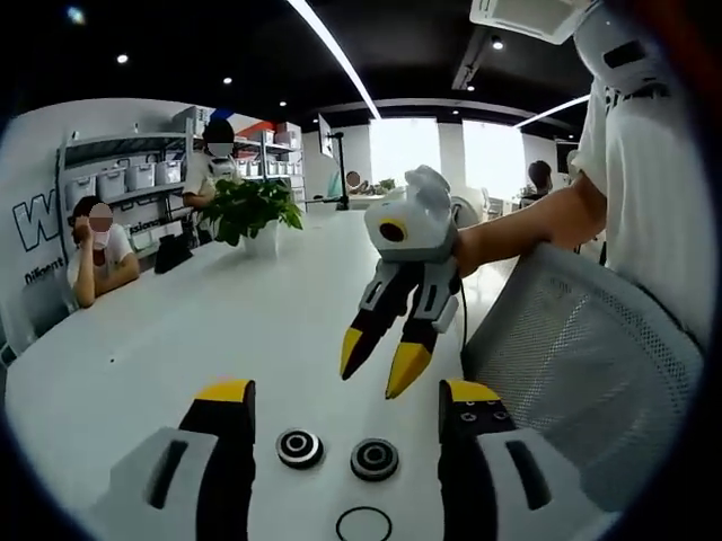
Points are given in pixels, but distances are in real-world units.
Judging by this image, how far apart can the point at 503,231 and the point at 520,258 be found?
0.048m

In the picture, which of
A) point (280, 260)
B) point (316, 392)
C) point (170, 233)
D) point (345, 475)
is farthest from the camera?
point (170, 233)

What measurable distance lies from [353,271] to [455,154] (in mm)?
5519

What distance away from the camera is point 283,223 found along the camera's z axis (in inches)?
59.23

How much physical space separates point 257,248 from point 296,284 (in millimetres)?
337

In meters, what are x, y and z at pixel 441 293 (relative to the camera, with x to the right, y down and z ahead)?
(0.072, 0.016, 0.194)

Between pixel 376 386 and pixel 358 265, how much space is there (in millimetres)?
439

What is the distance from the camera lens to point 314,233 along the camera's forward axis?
1133 mm

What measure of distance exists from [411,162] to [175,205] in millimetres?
4846

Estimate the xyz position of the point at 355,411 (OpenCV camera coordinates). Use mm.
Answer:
(-1, 152, 234)

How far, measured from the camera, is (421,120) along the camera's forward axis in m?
4.658

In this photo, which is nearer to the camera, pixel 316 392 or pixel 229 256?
pixel 316 392

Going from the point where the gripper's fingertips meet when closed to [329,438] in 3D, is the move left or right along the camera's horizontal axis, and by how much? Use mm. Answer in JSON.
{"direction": "left", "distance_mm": 31}

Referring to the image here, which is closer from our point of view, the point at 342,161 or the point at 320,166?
the point at 342,161

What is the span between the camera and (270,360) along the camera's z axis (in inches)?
12.60

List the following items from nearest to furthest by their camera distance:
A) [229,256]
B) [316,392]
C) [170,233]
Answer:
[316,392], [229,256], [170,233]

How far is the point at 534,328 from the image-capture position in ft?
0.668

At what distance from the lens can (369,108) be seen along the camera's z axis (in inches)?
175.33

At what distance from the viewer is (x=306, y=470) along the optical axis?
164 millimetres

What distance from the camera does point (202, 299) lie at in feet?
1.698

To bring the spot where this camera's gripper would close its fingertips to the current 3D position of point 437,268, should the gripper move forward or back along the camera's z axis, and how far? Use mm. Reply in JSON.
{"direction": "forward", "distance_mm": 95}

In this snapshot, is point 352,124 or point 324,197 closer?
point 324,197

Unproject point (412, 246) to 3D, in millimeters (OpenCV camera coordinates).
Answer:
(50, -26, 212)

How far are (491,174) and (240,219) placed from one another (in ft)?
18.923

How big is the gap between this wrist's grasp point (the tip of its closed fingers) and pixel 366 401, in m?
0.158

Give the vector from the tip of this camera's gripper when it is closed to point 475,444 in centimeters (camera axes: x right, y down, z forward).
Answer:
(3.3, -0.6, -6.2)

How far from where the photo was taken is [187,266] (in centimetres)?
79.7
